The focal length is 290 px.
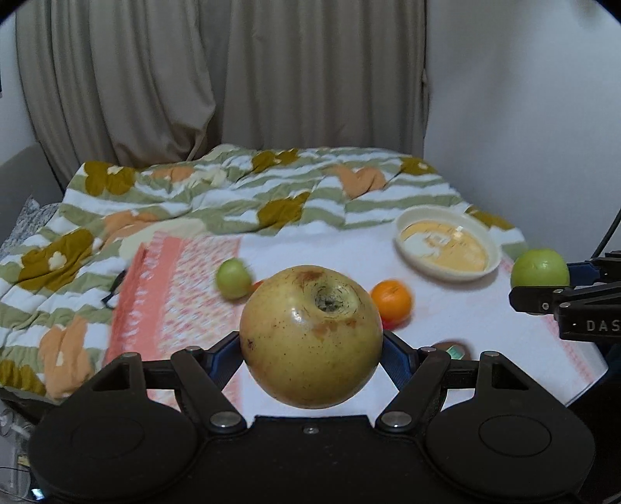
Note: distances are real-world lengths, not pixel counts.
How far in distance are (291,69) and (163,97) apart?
2.077ft

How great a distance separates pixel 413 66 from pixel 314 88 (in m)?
0.545

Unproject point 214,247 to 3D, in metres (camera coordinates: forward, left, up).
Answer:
(0.502, 0.174, 0.042)

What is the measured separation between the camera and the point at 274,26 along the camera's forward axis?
100.4cm

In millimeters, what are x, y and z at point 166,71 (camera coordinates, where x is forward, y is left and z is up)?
(958, 653, 900)

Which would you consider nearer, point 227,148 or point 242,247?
point 242,247

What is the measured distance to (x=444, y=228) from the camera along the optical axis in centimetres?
51.3

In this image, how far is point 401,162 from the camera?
119.5 cm

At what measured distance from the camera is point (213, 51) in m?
1.023

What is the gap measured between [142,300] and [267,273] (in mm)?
201

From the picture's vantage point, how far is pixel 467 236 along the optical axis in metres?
0.495

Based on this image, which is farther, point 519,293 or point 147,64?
point 147,64

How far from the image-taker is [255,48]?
1077 millimetres

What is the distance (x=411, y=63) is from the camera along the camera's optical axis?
1.165m

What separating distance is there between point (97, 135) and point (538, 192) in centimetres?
196.3

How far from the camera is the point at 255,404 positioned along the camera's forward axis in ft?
0.929

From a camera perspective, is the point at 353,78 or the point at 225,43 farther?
the point at 353,78
